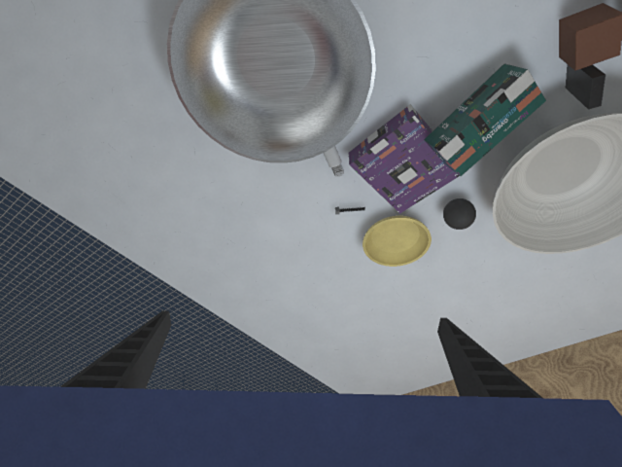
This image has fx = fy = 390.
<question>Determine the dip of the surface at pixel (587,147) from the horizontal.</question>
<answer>roughly 0 degrees</answer>
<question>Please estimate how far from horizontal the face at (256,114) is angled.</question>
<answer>roughly 28 degrees</answer>
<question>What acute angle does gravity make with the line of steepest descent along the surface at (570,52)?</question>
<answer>roughly 0 degrees</answer>
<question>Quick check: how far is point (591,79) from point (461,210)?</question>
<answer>roughly 18.2 centimetres</answer>
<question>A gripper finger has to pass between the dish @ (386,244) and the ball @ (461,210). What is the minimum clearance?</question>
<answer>roughly 2.4 centimetres</answer>
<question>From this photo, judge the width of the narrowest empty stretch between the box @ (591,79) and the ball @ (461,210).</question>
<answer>roughly 15.2 centimetres</answer>
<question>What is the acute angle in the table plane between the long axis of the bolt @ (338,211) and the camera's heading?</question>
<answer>roughly 81 degrees</answer>
